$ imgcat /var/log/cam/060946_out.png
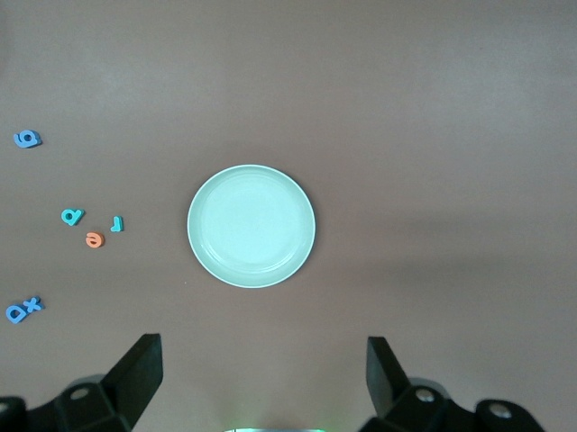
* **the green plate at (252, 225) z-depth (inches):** 22.2
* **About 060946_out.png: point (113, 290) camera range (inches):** 23.4
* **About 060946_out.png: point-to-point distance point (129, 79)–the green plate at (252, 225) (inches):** 11.3
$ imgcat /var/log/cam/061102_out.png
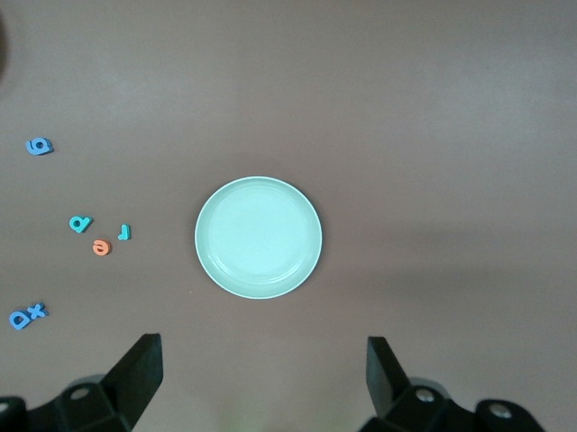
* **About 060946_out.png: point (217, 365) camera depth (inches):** 24.7
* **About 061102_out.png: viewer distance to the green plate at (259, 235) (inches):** 22.4
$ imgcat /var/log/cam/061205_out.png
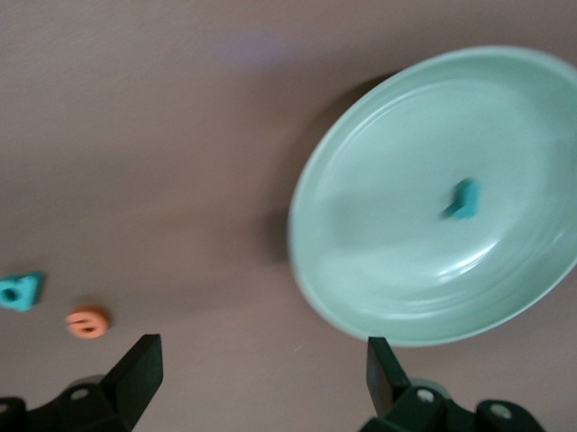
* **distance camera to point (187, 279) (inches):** 9.9
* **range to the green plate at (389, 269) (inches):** 9.9
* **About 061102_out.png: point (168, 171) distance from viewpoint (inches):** 21.7
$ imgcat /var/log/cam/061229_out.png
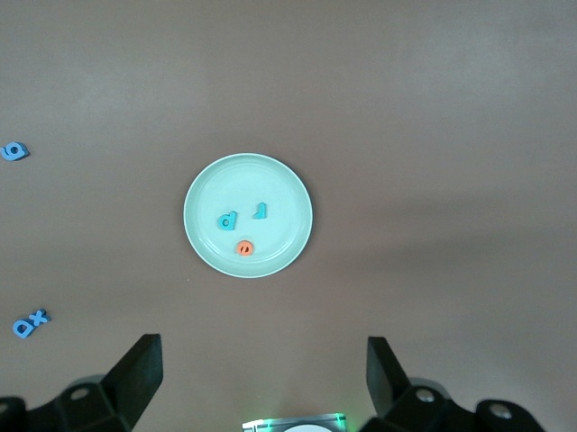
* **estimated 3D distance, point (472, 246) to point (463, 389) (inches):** 11.3
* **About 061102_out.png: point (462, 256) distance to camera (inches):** 22.9
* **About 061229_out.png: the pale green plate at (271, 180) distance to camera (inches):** 21.6
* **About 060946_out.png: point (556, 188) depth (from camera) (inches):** 22.0
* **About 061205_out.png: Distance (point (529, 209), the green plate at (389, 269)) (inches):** 4.0
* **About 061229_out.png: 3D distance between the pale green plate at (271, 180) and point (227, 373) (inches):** 14.4
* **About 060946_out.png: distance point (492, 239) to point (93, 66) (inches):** 27.0
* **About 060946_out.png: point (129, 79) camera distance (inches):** 20.4
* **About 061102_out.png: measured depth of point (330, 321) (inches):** 23.8
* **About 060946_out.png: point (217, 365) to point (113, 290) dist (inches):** 8.9
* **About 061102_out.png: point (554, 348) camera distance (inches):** 24.2
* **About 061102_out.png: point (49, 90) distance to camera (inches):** 20.7
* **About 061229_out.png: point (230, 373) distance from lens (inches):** 25.0
